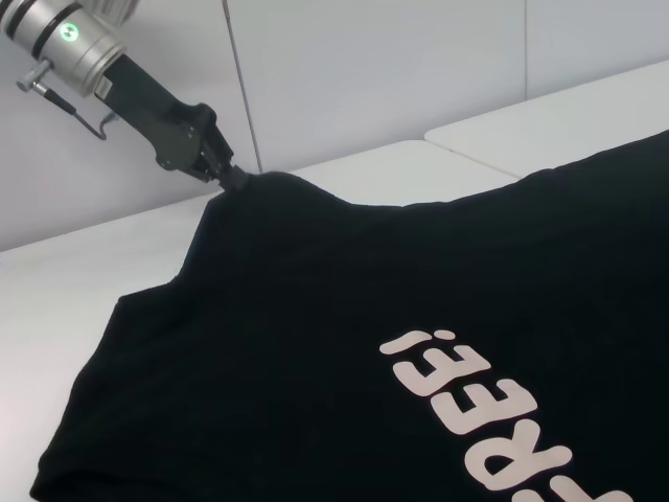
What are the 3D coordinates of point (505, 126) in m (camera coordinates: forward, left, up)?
(0.789, -0.204, 0.157)

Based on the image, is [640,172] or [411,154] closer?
[640,172]

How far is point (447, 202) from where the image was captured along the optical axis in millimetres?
596

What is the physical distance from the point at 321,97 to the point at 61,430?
49.9 cm

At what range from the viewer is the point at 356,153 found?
80.4 centimetres

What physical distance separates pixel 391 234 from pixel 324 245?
58 millimetres

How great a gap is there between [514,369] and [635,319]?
0.293 feet

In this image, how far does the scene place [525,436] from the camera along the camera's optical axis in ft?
1.050

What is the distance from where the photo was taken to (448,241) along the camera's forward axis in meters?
0.523

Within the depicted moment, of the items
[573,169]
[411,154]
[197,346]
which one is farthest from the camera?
[411,154]

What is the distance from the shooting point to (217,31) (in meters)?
0.681

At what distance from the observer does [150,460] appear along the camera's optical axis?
0.340m

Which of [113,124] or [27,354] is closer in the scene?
[27,354]

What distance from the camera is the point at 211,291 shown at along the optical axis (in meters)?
0.481

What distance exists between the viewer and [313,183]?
2.310ft

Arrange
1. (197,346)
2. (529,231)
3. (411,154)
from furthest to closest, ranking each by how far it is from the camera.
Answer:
(411,154) → (529,231) → (197,346)

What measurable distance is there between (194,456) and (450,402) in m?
0.141

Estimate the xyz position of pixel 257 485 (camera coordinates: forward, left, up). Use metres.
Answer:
(0.315, 0.041, -0.115)

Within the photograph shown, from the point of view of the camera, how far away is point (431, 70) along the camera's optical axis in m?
0.801

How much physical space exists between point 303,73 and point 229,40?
0.307ft

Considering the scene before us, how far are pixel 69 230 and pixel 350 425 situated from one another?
0.481m

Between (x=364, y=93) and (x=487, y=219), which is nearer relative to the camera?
(x=487, y=219)

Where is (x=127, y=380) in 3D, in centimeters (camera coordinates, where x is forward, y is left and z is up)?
(40.6, 13.6, -8.1)
